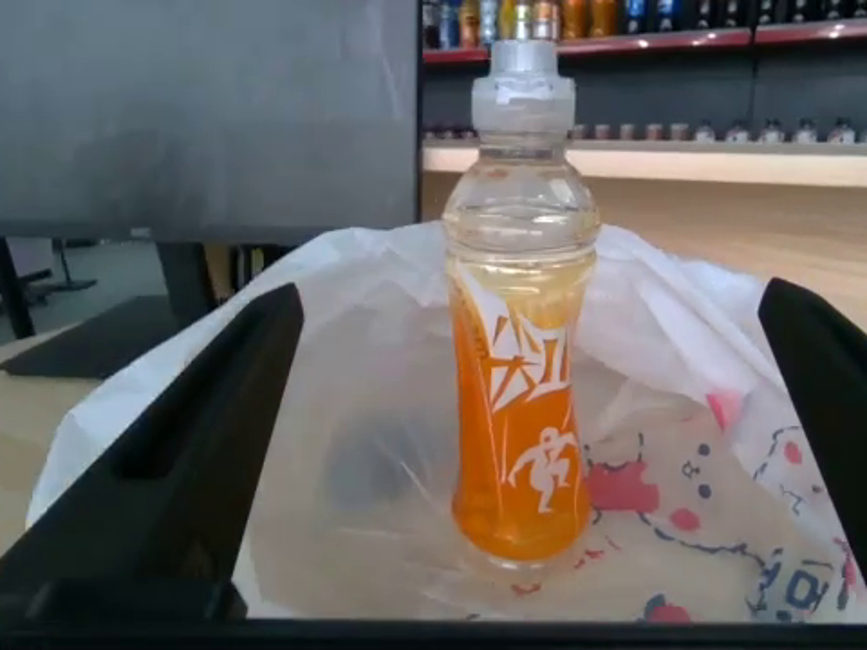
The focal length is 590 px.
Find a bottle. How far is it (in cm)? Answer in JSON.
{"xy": [521, 217], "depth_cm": 21.2}
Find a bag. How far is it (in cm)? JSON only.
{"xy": [714, 544], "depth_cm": 28.7}
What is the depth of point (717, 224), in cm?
49.0
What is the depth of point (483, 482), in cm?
25.5
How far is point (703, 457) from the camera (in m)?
0.33
